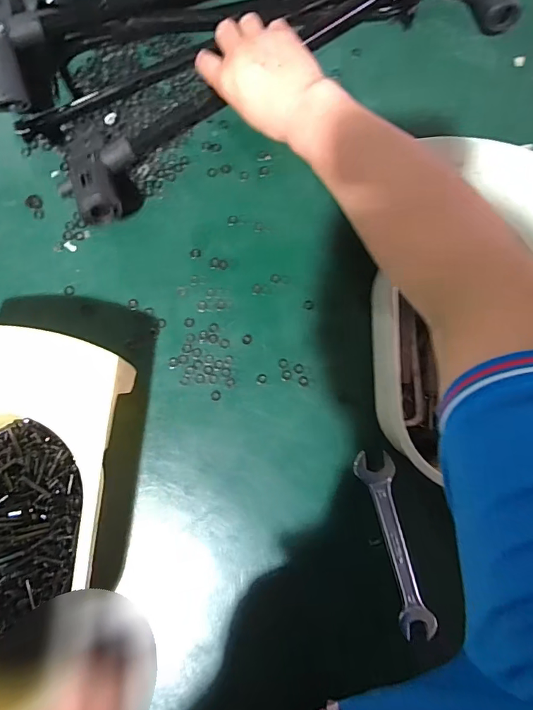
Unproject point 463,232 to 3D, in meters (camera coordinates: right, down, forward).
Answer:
(0.116, -0.072, 0.268)

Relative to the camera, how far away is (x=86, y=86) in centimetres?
44.9

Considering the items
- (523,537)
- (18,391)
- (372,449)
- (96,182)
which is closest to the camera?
(523,537)

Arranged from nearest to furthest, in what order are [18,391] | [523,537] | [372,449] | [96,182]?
1. [523,537]
2. [18,391]
3. [96,182]
4. [372,449]

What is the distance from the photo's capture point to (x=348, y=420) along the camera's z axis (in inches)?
17.42

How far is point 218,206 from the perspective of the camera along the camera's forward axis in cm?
45.6

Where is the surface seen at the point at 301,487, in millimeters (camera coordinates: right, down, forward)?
(33, 125, 427)

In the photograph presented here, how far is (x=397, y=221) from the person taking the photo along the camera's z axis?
0.29m

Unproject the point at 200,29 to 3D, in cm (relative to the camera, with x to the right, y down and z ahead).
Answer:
(-6.7, -33.3, 46.4)

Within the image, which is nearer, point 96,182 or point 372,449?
point 96,182

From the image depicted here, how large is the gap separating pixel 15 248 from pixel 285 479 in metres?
0.34

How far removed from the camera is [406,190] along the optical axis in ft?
0.95

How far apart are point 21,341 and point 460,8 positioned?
0.55 meters

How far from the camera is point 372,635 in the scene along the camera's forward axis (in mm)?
415

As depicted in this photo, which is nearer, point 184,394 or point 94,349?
point 94,349

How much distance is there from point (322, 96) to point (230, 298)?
0.19m

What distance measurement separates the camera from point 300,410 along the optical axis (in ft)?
1.44

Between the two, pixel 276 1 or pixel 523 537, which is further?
pixel 276 1

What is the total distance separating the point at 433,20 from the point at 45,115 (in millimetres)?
417

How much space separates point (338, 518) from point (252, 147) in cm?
37.7

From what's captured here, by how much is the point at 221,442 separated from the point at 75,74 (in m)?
0.39

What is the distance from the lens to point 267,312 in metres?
0.45

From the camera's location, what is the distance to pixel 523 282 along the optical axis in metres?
0.25
